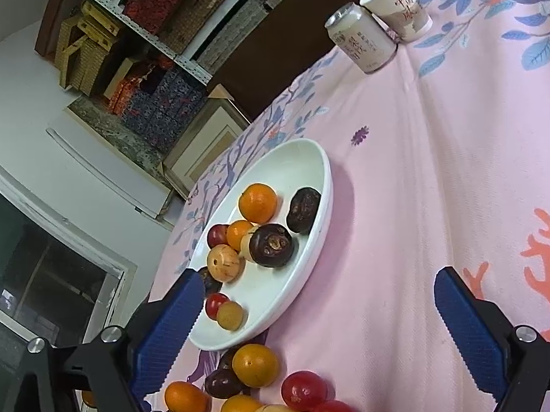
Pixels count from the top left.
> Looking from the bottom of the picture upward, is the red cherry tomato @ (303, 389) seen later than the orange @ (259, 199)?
no
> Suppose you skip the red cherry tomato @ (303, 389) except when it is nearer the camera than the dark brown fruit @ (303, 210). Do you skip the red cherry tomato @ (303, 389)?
no
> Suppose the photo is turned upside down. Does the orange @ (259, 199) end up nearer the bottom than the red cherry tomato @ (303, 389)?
yes
